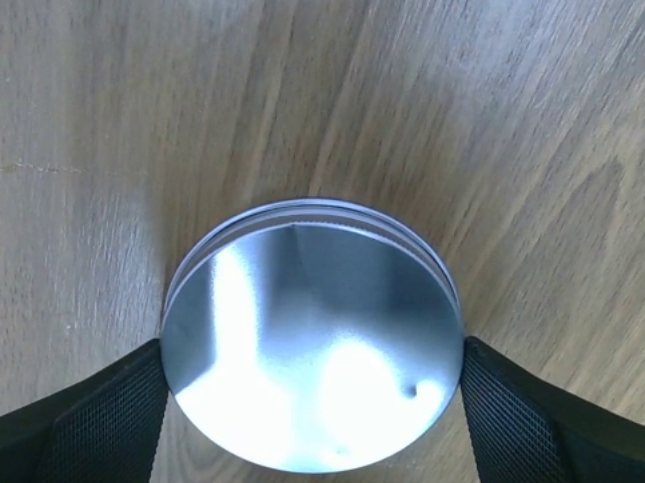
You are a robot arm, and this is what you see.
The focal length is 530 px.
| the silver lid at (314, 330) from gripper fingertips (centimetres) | 1.8 |
